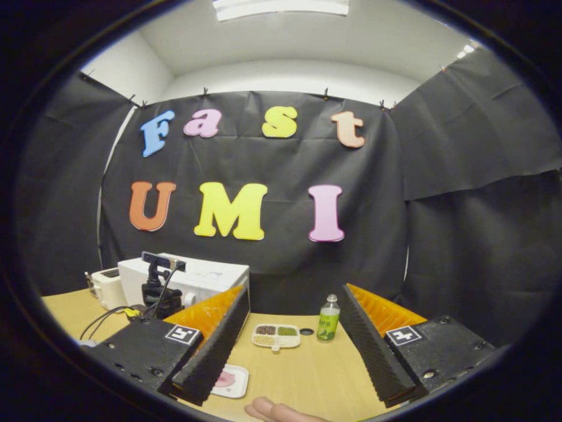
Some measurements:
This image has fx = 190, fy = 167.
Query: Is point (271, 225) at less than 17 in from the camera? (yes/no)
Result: no
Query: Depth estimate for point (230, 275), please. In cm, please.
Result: 55.1 cm
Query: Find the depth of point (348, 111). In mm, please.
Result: 875 mm
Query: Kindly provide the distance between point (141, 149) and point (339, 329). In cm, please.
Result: 139.9 cm
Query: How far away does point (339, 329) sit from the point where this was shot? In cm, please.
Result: 53.1 cm
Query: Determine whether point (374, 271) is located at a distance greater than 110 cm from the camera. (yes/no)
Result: no
